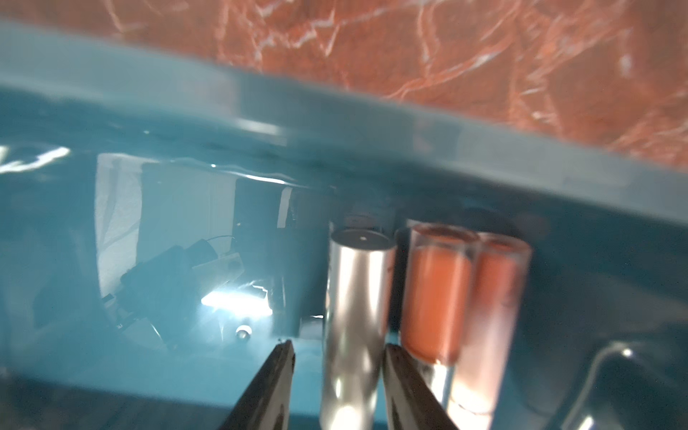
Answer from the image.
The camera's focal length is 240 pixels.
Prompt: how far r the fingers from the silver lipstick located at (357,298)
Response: 3.2 centimetres

